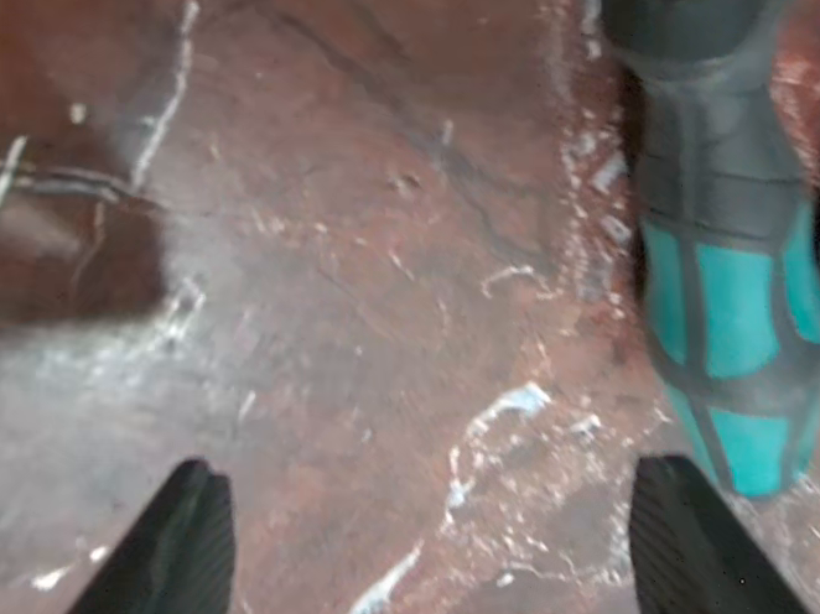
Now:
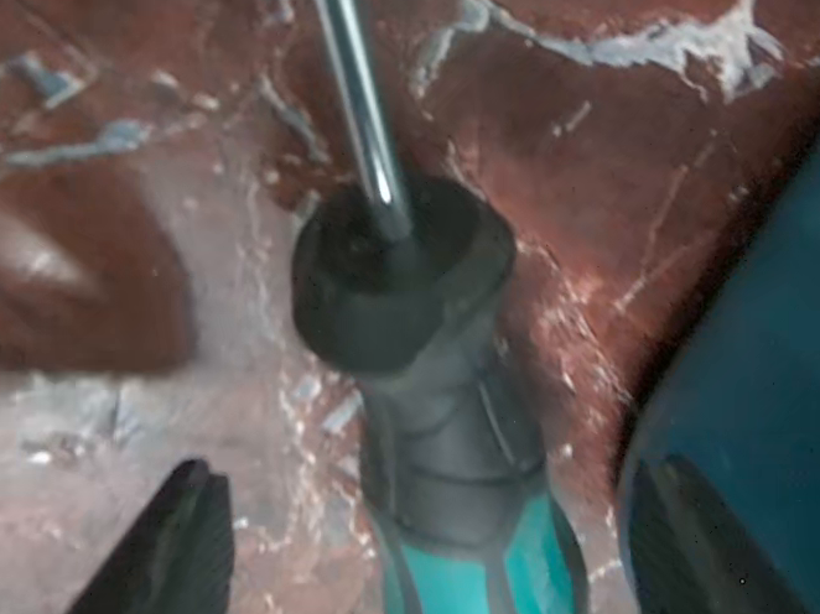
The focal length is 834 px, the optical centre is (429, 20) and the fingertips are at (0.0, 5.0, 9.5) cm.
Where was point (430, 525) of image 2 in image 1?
[725, 221]
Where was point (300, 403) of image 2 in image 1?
[577, 157]
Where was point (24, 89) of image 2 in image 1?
out of view
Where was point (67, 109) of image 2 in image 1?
out of view
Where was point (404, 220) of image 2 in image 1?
out of view
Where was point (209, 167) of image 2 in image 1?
out of view
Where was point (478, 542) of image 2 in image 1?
[764, 236]
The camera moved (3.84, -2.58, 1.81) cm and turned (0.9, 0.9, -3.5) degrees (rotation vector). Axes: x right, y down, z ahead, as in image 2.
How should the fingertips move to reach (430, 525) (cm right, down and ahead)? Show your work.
Same point in image 1: (725, 221)
Lens distortion: small
Corrected for the turn = (725, 221) rotated by (-0.9, -0.9, 3.5) degrees = (698, 251)
Disparity in y = 251 - 525 = -274 px
Pixels from centre = 251 - 20 = 231 px
Depth = (focal length · move down - pixels from centre · move ahead) / disparity = (834 · (-2.58) - 231 · 1.81) / (-274) = (-2151.72 - 418.11) / (-274) = -2569.83 / (-274) = 9.4 cm
Right of the camera ≈ 0.0 cm
Down from the camera ≈ 5.3 cm
From the fingertips = (right, down, depth) - fingertips = (0.0, 5.3, 9.4) - (0.0, 5.0, 9.5) = (0.0, 0.3, -0.1) cm
Would the fingertips close on that exact spot? yes
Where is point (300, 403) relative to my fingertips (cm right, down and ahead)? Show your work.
Same point in image 1: (577, 157)
Lens distortion: small
Corrected for the turn = (577, 157) rotated by (-0.9, -0.9, 3.5) degrees = (555, 179)
Disparity in x = 555 - 300 = 255 px
Pixels from centre = 555 - 429 = 126 px
Depth = (focal length · move right - pixels from centre · move ahead) / disparity = (834 · 3.84 - 126 · 1.81) / 255 = (3202.56 - 228.06) / 255 = 2974.5 / 255 = 11.7 cm
Right of the camera ≈ -1.8 cm
Down from the camera ≈ 5.0 cm
From the fingertips = (right, down, depth) - fingertips = (-1.8, 5.0, 11.7) - (0.0, 5.0, 9.5) = (-1.8, 0.0, 2.2) cm
Would the fingertips close on that exact spot? no
